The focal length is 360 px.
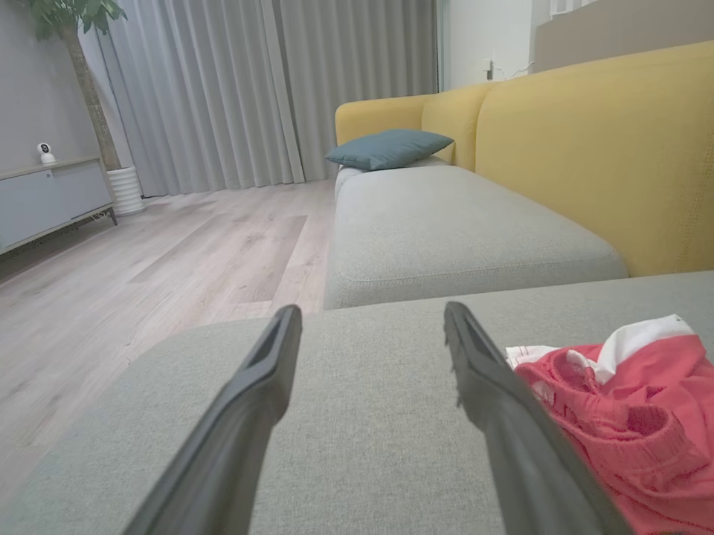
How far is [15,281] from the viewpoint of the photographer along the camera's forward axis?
6.036 ft

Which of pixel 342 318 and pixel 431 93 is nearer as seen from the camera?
pixel 342 318

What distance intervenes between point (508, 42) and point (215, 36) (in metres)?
2.623

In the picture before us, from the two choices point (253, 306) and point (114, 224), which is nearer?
point (253, 306)

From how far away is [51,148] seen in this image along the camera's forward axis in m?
2.613

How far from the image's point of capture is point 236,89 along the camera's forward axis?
3437 millimetres

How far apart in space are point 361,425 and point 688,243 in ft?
2.129

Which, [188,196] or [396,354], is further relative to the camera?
[188,196]

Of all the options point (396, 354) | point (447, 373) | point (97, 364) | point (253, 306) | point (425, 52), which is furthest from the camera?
point (425, 52)

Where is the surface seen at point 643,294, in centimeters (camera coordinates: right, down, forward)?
(34.2, 3.2, 41.2)

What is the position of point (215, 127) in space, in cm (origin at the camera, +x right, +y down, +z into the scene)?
(-134.9, -133.9, 355.4)

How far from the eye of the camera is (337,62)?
3.389 metres

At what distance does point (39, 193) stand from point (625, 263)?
2778mm

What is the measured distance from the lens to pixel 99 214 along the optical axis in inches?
107.25

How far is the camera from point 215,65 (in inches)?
132.43

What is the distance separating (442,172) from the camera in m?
1.428

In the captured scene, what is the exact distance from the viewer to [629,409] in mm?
195

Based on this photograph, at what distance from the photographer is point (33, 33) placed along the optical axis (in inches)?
99.31

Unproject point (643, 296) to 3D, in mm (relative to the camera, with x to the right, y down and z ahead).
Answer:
(339, 34, 408)

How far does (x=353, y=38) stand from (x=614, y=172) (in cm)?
325.3

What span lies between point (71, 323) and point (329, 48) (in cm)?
306.9

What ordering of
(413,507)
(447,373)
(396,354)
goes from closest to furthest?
(413,507) < (447,373) < (396,354)

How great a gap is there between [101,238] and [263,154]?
5.569 feet
